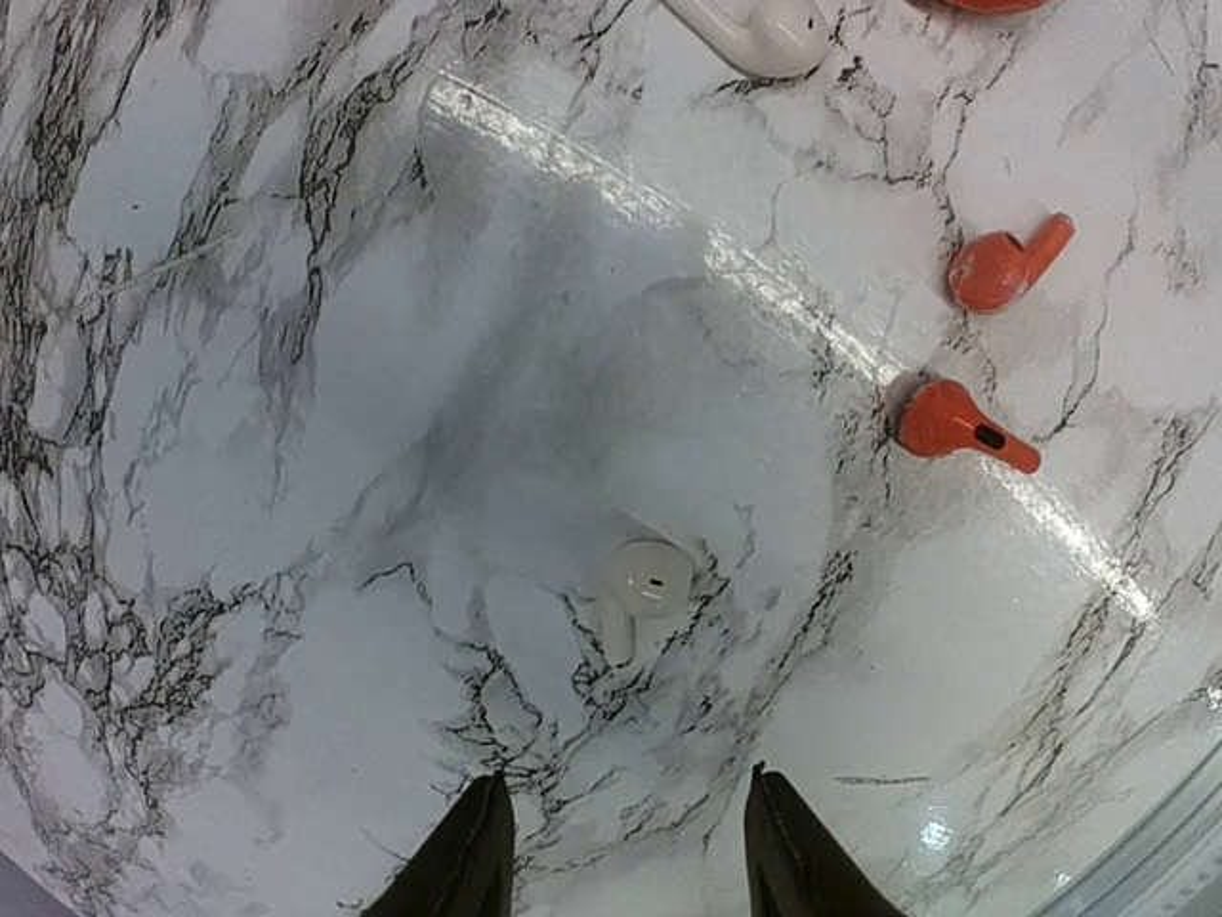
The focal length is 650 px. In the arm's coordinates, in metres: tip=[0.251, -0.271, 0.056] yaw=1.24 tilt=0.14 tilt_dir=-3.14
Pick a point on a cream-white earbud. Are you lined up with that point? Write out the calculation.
Cream-white earbud: pixel (646, 583)
Spot straight below the gripper: (638, 644)
Error right in the image ~ 0.002 m
Error up in the image ~ 0.016 m
Image right, in the arm's axes = (cos(yaw), sin(yaw)) = (cos(1.24), sin(1.24)) = (0.325, 0.946)
Image up, in the arm's axes = (-sin(yaw), cos(yaw)) = (-0.946, 0.325)
Move = error right * image right + error up * image up = 0.002 * (0.325, 0.946) + 0.016 * (-0.946, 0.325) = (-0.014, 0.007) m
New position = tip + move = (0.251, -0.271) + (-0.014, 0.007) = (0.237, -0.264) m
Distance to move = sqrt((-0.014)**2 + 0.007**2) = 0.016 m
Lined up (within 0.02 m)? 0.016 < 0.02, so yes
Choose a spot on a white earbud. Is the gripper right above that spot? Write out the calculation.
White earbud: pixel (783, 39)
Spot straight below the gripper: (638, 644)
Error right in the image ~ 0.027 m
Error up in the image ~ 0.120 m
Image right, in the arm's axes = (cos(yaw), sin(yaw)) = (cos(1.24), sin(1.24)) = (0.325, 0.946)
Image up, in the arm's axes = (-sin(yaw), cos(yaw)) = (-0.946, 0.325)
Move = error right * image right + error up * image up = 0.027 * (0.325, 0.946) + 0.120 * (-0.946, 0.325) = (-0.105, 0.065) m
New position = tip + move = (0.251, -0.271) + (-0.105, 0.065) = (0.146, -0.206) m
Distance to move = sqrt((-0.105)**2 + 0.065**2) = 0.123 m
Lined up (within 0.02 m)? 0.123 >= 0.02, so no
